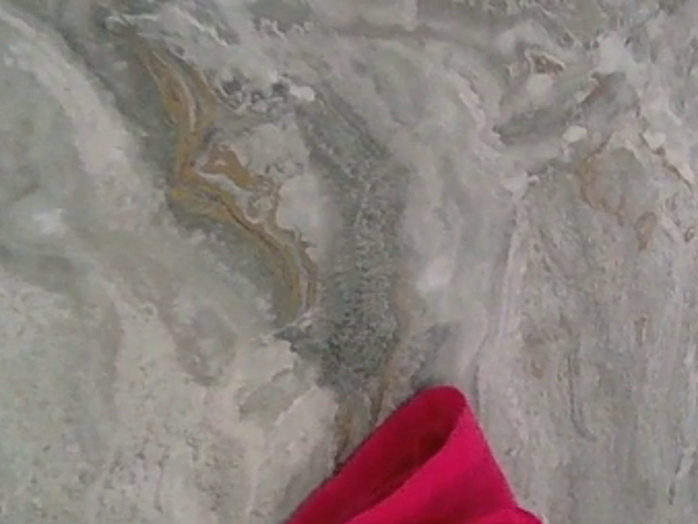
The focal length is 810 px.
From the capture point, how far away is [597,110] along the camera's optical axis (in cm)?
28.1

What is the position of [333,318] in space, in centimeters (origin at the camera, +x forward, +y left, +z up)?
(23.3, 0.4, -1.6)

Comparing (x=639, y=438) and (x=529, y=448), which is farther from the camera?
(x=639, y=438)

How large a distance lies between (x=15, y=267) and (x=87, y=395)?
1.36 inches

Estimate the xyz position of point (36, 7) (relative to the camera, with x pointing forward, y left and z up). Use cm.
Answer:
(17.6, 6.3, 5.2)

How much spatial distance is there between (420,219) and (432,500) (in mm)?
84

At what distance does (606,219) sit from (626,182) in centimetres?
1.8

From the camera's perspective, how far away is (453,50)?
239mm

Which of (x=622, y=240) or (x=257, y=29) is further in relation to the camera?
(x=622, y=240)

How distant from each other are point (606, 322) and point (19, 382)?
0.209 meters

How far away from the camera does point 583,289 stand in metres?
0.296

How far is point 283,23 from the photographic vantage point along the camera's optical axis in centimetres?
20.7

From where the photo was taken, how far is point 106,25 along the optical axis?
18.4cm

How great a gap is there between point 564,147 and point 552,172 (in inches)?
0.40

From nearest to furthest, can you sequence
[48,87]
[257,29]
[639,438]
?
[48,87]
[257,29]
[639,438]

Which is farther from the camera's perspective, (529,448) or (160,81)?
(529,448)

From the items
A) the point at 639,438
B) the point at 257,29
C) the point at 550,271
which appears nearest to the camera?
the point at 257,29

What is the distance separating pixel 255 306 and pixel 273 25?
0.234 feet

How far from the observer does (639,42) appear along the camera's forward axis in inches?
11.29

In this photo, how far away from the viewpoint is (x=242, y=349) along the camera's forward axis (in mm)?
219

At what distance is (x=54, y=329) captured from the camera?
0.626ft

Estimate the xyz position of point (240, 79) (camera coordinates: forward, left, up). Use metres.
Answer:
(0.204, 0.026, 0.044)

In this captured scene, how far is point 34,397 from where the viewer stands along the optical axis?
0.191 m
